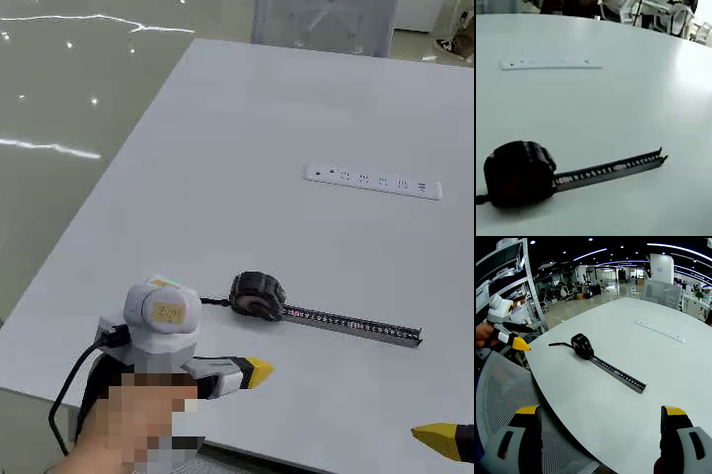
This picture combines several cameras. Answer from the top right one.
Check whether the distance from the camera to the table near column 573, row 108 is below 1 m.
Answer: yes
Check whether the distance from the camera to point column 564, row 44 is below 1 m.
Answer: yes
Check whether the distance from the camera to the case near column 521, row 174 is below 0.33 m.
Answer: yes
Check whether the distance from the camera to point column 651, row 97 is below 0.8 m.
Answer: yes
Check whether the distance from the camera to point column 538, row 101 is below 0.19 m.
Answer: no
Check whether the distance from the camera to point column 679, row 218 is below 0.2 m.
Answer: no
